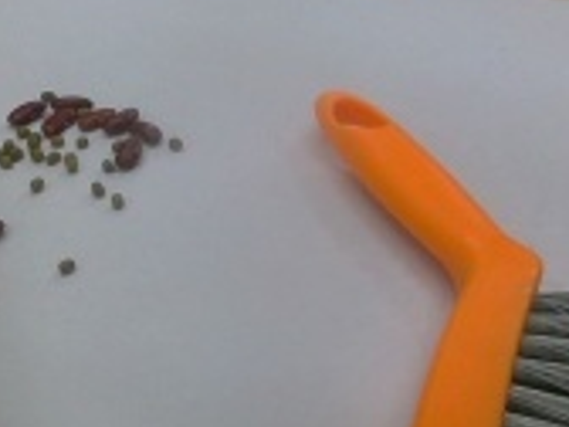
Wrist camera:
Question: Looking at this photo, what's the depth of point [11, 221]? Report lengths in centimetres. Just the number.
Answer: 21.7

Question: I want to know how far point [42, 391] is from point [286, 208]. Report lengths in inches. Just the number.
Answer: 3.8

